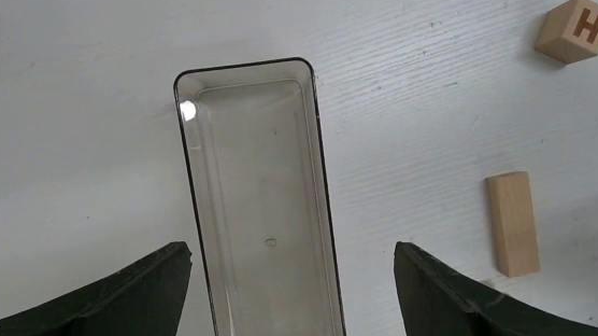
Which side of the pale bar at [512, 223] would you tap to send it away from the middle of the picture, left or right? left
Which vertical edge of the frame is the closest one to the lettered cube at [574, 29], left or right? right
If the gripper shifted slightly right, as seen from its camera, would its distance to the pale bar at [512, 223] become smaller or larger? smaller
